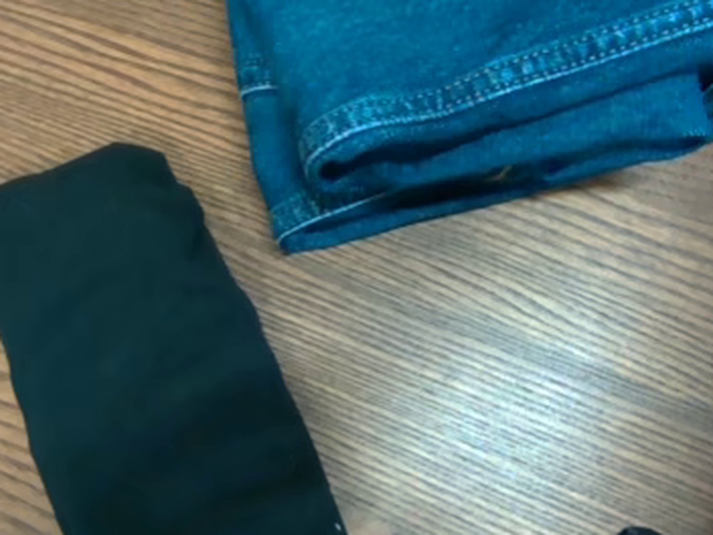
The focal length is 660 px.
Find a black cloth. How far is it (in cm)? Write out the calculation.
Location: (175, 456)
Edge pixels: (30, 440), (269, 352)
Apparent size = √((269 - 30)² + (440 - 352)²) = 255 px
Physical size ≈ 9.9 cm
Distance from the camera = focal length × physical size / apparent size = 660 × 9.9 / 255 = 25.6 cm
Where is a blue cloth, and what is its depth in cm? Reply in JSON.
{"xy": [466, 78], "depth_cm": 21.6}
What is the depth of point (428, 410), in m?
0.26
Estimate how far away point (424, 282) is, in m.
0.27
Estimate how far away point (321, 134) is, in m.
0.21
